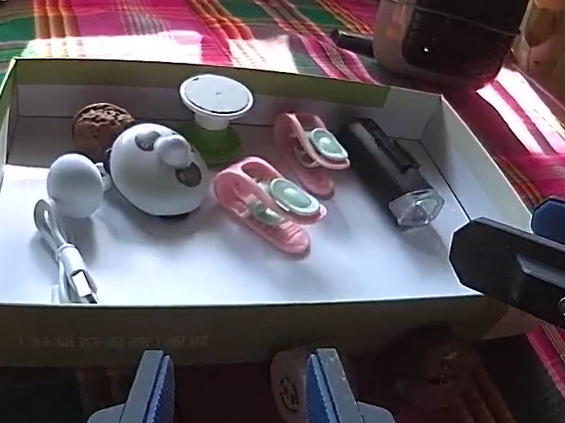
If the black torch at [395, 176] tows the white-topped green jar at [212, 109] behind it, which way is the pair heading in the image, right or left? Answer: right
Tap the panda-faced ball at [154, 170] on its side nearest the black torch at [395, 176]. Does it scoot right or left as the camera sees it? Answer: left
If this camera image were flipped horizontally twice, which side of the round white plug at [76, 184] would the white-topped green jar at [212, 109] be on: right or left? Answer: right
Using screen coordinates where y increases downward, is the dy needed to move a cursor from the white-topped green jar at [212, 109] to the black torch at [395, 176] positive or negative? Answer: positive
